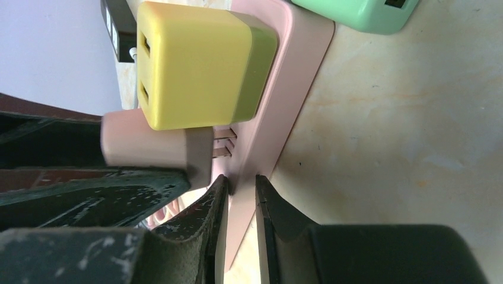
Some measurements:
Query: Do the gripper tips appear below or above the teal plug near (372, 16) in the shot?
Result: below
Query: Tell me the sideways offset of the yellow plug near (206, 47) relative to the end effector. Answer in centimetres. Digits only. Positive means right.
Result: -1.0
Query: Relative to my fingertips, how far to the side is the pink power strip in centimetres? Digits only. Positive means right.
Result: 2.4
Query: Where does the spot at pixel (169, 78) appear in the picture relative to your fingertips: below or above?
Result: above
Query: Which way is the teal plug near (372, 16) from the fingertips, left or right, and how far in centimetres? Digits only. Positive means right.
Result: 3.8
